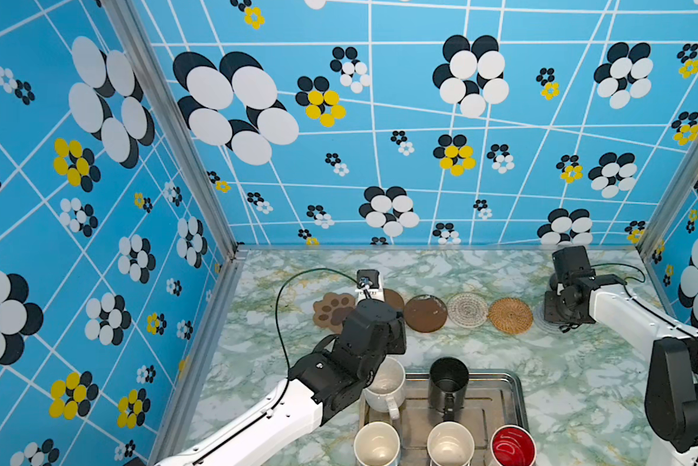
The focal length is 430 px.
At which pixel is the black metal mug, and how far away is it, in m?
(449, 377), 0.918 m
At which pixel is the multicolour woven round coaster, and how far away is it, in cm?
(466, 310), 108.5 cm
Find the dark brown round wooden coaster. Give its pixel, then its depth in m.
(392, 299), 1.113 m
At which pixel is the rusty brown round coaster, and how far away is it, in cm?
(425, 312), 108.9 cm
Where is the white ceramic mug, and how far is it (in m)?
(389, 384), 0.950 m
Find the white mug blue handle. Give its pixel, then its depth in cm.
(377, 446), 86.1 cm
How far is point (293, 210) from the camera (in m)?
1.183
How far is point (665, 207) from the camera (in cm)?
112.7
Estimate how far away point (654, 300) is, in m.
1.114
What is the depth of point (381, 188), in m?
1.125
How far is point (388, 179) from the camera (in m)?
1.105
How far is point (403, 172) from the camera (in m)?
1.082
